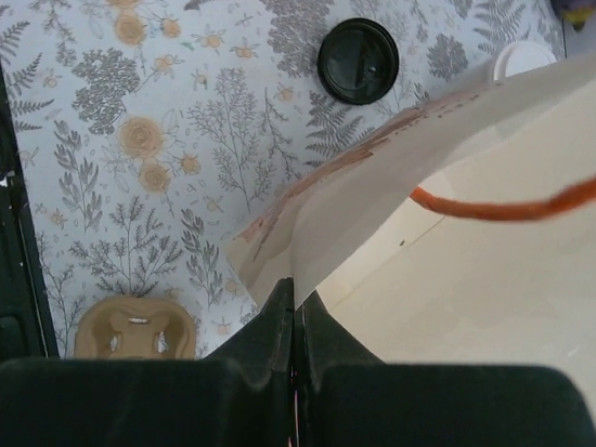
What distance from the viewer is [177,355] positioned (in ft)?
1.33

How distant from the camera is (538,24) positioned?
596mm

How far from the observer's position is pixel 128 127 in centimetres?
42.3

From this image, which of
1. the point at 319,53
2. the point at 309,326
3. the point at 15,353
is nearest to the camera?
the point at 309,326

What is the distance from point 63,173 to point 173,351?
0.20m

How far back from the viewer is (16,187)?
0.40 metres

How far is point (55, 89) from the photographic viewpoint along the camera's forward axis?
402 mm

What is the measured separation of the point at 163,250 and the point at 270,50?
24.5 centimetres

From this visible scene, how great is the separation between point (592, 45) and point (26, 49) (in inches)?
27.54

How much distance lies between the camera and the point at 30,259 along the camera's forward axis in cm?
39.8

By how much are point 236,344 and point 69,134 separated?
1.296ft

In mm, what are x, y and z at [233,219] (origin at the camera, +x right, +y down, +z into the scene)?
(-69, -4, 460)

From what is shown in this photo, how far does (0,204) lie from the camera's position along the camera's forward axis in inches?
15.34

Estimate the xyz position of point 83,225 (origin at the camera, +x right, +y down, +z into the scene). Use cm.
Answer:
(-20.8, 0.2, 41.2)

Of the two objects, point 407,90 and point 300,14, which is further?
point 407,90

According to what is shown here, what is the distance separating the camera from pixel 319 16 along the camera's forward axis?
488 mm

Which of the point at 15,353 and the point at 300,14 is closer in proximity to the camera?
the point at 15,353

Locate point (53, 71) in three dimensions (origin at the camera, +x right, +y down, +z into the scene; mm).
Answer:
(-230, -143, 401)

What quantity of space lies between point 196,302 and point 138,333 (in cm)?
6.5

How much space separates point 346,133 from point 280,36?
13.0cm

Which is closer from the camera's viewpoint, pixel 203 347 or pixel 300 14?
pixel 203 347

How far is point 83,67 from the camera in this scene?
40.9cm

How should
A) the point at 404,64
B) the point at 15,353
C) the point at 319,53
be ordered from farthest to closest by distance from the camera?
1. the point at 404,64
2. the point at 319,53
3. the point at 15,353
